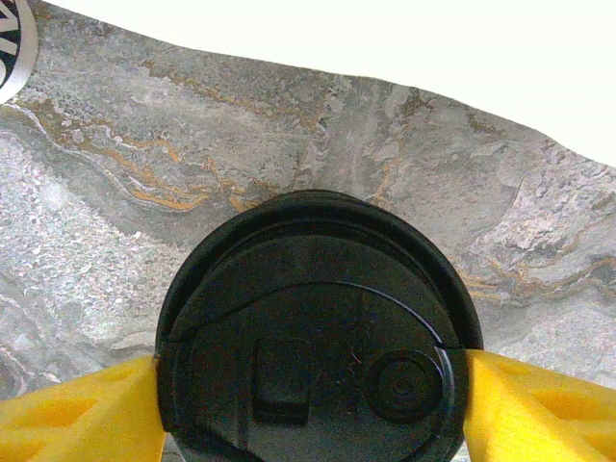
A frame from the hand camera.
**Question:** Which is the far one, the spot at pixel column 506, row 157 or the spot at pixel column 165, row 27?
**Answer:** the spot at pixel column 506, row 157

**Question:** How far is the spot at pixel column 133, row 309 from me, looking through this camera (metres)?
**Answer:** 0.174 metres

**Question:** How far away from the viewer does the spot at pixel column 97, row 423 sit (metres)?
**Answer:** 0.062 metres

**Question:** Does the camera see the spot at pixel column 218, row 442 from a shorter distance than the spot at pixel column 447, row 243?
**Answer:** yes

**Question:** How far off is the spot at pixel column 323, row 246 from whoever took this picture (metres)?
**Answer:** 0.084 metres

